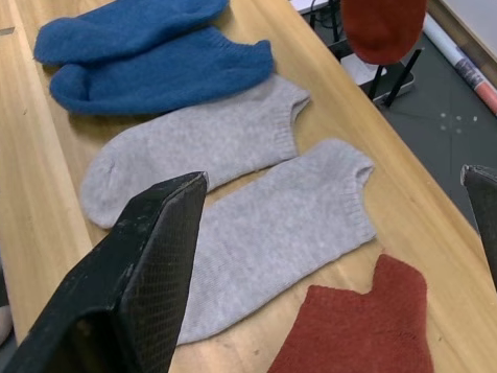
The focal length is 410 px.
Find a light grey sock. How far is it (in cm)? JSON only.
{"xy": [237, 135], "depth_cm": 32.2}
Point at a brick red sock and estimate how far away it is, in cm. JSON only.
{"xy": [351, 341], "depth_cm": 24.0}
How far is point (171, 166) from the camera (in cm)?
30.4
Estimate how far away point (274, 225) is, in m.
0.28
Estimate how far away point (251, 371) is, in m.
0.24
